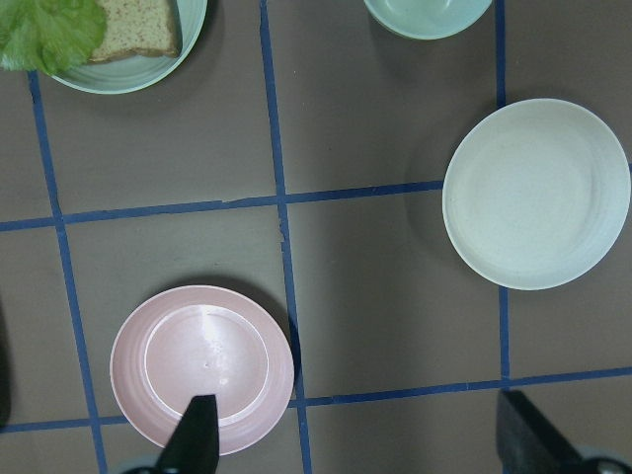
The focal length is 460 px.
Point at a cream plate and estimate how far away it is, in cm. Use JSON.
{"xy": [536, 194], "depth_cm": 50.1}
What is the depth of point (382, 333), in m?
0.529
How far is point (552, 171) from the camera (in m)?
0.497
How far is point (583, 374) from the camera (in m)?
0.544
